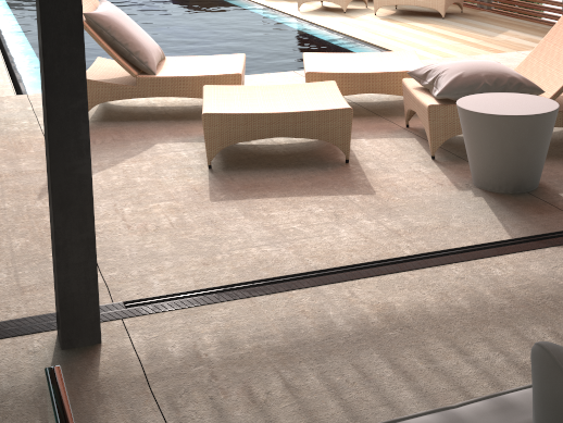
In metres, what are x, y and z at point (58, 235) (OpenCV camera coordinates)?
(-0.68, 0.07, 2.98)

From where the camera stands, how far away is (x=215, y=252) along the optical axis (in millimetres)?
3883

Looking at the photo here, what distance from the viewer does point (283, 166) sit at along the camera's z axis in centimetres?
497

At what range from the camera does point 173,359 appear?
303cm

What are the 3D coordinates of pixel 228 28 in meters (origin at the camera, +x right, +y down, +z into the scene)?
(-0.65, -2.22, 11.56)

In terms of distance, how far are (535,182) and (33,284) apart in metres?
2.31

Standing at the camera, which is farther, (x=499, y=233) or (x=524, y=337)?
(x=499, y=233)

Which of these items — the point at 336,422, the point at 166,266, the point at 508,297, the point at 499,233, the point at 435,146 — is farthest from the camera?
the point at 435,146

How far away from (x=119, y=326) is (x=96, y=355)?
0.19m

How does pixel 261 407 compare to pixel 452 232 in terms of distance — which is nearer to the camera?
pixel 261 407

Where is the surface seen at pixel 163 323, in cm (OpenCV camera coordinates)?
(-39, 36, 326)

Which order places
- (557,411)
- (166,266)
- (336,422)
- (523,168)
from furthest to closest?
1. (523,168)
2. (166,266)
3. (336,422)
4. (557,411)

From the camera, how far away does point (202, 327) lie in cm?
322

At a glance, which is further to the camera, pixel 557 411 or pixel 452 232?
pixel 452 232

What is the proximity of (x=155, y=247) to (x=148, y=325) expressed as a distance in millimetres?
744

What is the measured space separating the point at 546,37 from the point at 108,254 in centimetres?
302

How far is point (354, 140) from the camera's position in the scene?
5.41 m

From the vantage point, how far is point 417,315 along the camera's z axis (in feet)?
10.7

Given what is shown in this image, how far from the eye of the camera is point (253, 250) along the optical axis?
3896 millimetres

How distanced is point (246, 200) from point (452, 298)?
1.37 m

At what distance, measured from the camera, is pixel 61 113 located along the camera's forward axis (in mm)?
2866

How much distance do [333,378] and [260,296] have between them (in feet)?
2.03

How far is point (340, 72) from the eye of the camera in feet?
19.1
